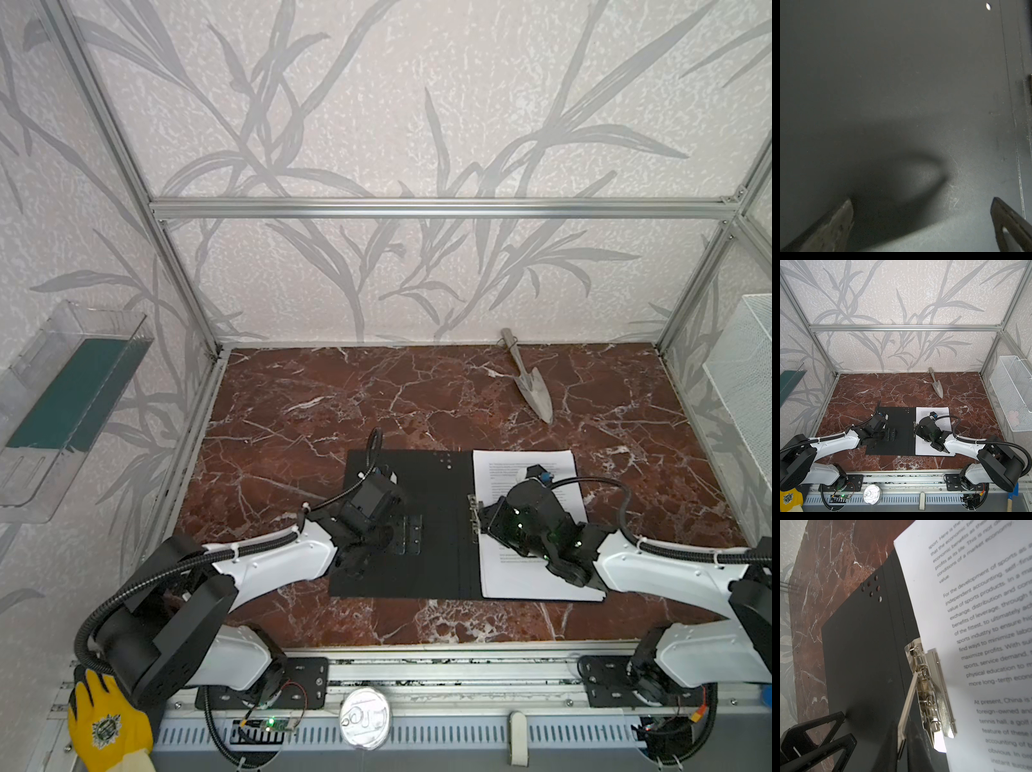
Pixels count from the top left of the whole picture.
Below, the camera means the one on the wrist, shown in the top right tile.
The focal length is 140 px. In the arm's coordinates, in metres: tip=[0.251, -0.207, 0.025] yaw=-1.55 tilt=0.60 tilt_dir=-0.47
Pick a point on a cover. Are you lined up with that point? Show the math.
Cover: pixel (871, 87)
Where the gripper would land if lowered vertically: (912, 197)
Gap right in the picture ≈ -0.031 m
Gap up in the picture ≈ 0.078 m
Picture right, in the arm's axes = (cos(yaw), sin(yaw)) = (cos(-1.55), sin(-1.55)) = (0.021, -1.000)
Picture up, in the arm's axes = (-sin(yaw), cos(yaw)) = (1.000, 0.021)
Move = gap right * picture right + gap up * picture up = -0.031 * (0.021, -1.000) + 0.078 * (1.000, 0.021) = (0.077, 0.033) m
Target = tip + move = (0.251, -0.207) + (0.077, 0.033) = (0.328, -0.174) m
Distance to move = sqrt(0.077^2 + 0.033^2) = 0.084 m
Lined up (within 0.02 m)? 0.084 >= 0.02, so no
